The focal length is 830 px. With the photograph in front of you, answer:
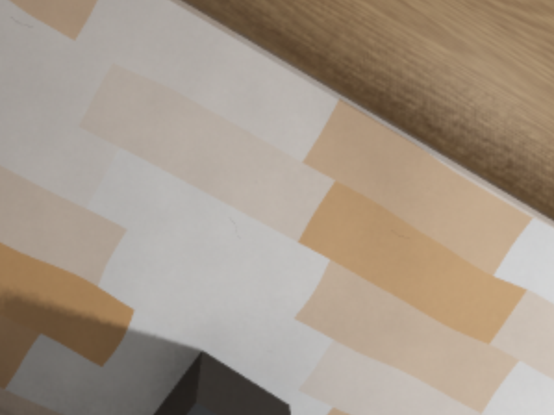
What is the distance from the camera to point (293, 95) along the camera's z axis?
1.067ft

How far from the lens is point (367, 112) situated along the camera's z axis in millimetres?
330

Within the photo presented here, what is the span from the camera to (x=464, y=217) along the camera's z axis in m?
0.341

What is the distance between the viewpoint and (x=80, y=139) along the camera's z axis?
32.7 centimetres

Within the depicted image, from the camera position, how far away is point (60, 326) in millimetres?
346

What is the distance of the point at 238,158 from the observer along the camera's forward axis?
13.03 inches

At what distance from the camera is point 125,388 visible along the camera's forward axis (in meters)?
0.355
